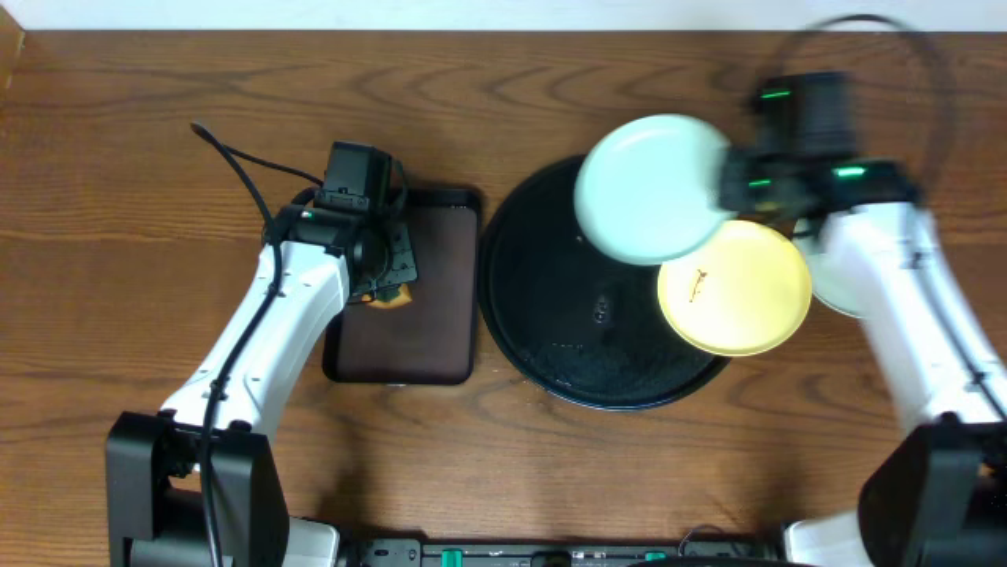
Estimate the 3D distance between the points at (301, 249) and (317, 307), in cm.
5.2
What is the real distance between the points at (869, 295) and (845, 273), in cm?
3.4
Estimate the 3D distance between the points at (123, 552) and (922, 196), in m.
0.60
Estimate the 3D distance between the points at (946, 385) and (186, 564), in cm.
47.7
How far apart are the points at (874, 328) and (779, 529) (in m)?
0.28
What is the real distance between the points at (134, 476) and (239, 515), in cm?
6.7
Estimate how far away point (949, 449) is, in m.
0.41
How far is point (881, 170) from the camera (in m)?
0.55
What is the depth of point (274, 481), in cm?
45.5
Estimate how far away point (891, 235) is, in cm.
51.1
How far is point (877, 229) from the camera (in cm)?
51.5
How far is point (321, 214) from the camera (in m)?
0.60
